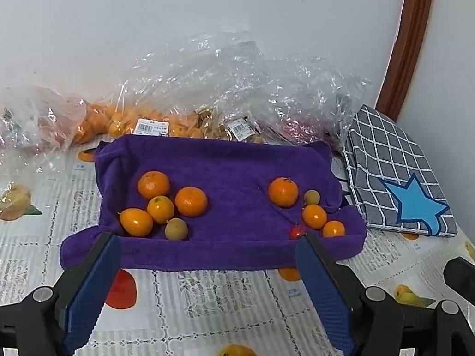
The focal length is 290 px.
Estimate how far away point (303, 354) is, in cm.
22.5
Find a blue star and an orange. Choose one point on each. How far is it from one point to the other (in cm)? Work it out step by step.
Blue star: pixel (415, 205), depth ≈ 41.2 cm
Orange: pixel (191, 201), depth ≈ 35.0 cm
Gap across the image ≈ 39.3 cm
Depth gap = 41.2 − 35.0 = 6.2 cm
Straight-line distance = √(gap across the image² + depth gap²) = √(39.3² + 6.2²) = 39.8 cm
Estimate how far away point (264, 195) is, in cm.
41.2
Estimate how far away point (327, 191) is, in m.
0.420
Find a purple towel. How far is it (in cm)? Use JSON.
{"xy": [240, 232], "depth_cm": 35.1}
